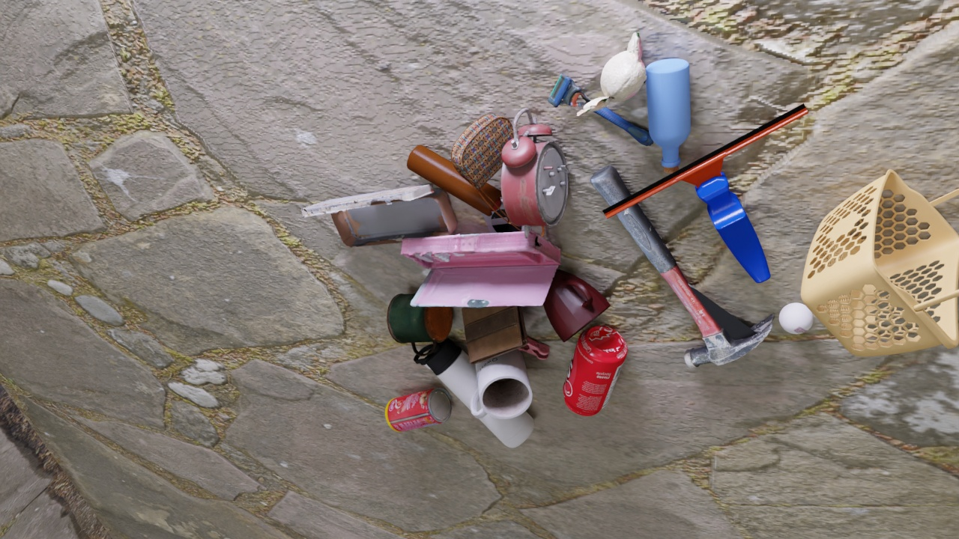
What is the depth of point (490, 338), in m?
1.079
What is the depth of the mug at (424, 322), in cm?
115.2
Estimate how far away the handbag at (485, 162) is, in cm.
94.3
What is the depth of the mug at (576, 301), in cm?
99.0
